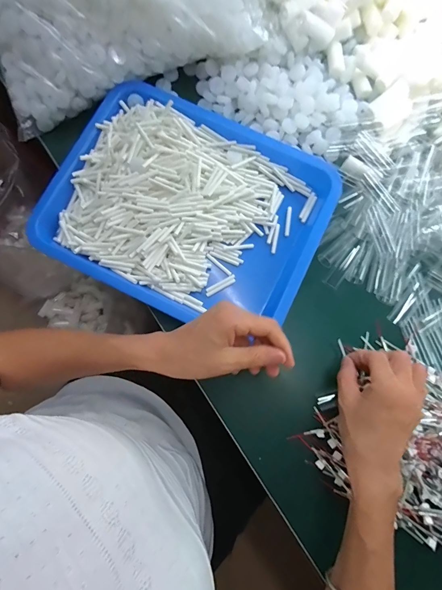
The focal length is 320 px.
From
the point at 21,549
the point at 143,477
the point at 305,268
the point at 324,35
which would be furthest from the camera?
the point at 324,35

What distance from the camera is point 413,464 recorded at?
0.34 m

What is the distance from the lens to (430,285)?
375 millimetres

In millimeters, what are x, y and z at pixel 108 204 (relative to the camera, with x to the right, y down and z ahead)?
(-139, -112, 395)

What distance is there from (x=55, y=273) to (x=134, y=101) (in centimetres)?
60.4

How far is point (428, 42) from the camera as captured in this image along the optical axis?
1.495ft

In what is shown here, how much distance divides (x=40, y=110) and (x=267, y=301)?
382 millimetres

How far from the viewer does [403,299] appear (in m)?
0.38

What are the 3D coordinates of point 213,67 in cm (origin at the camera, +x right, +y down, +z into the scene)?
(-1.1, -32.0, 45.0)

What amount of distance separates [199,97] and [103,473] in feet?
1.55

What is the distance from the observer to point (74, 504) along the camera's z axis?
9.01 inches

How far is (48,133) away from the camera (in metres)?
0.45

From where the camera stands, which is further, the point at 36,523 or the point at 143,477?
the point at 143,477

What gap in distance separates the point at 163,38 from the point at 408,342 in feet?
1.56

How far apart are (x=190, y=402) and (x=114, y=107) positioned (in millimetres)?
431

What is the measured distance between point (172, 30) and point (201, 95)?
81 millimetres

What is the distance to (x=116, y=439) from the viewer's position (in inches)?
11.40

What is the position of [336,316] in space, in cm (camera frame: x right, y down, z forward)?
(14.9, 2.8, 41.2)

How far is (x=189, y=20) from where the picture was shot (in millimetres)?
384

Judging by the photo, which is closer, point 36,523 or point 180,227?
point 36,523

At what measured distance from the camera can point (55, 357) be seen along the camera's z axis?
0.32 meters

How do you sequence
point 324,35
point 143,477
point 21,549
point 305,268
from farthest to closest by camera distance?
point 324,35, point 305,268, point 143,477, point 21,549

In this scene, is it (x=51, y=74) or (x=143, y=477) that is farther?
(x=51, y=74)
